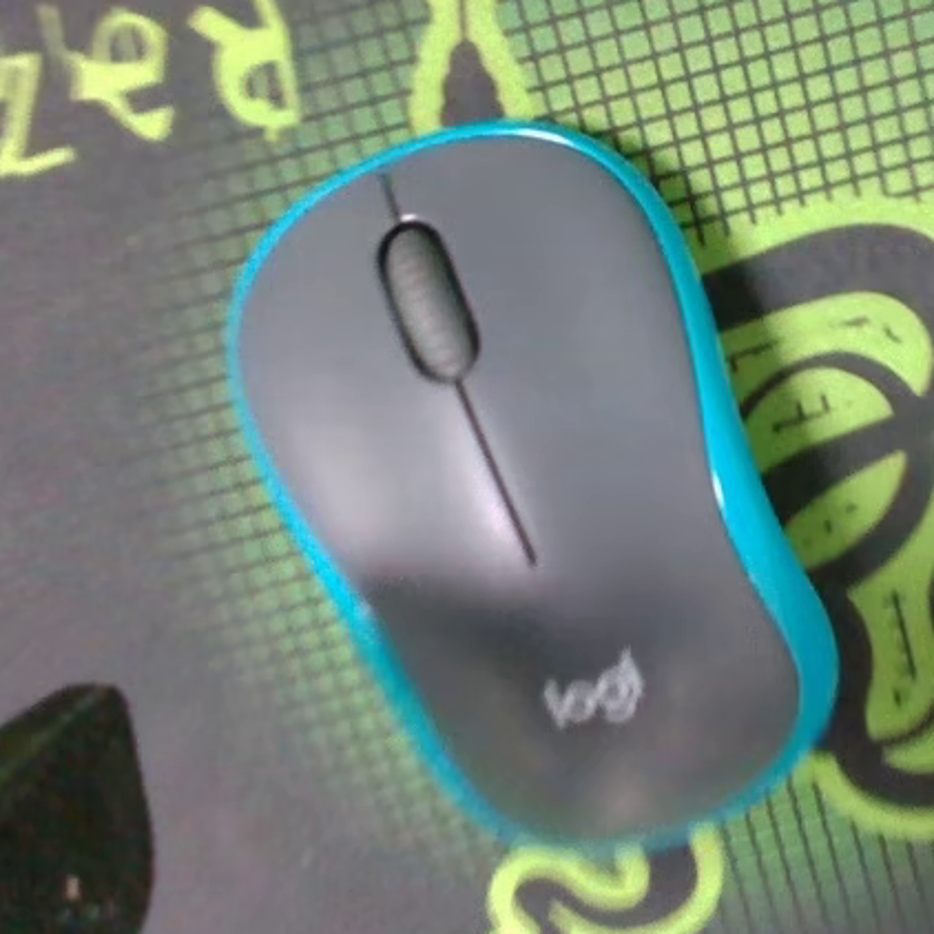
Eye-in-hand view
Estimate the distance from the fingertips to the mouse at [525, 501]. 1.3 in.
